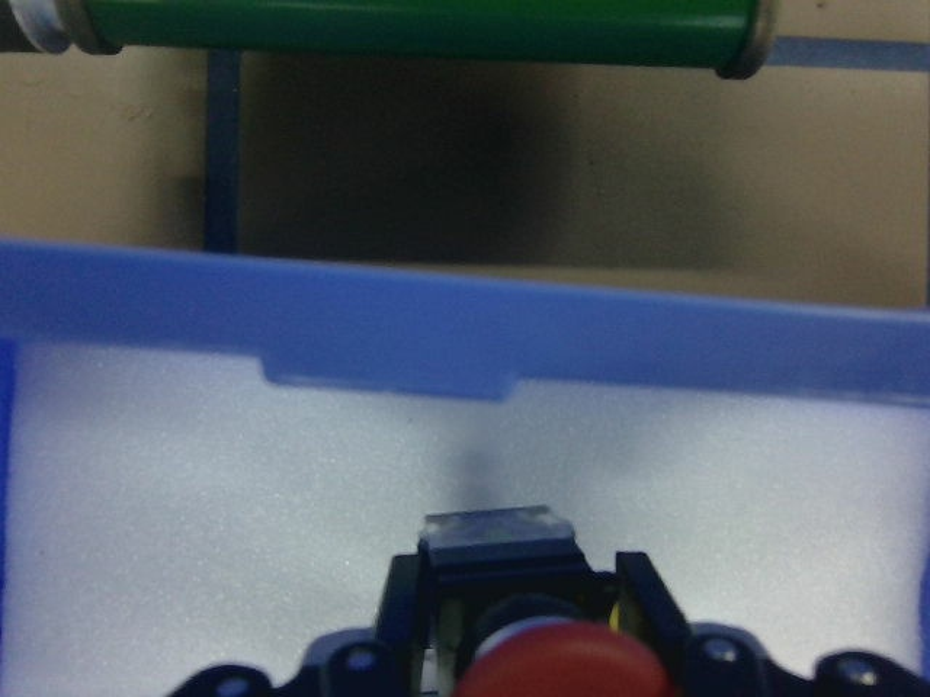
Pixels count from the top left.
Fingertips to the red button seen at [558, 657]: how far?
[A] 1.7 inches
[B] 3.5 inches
A
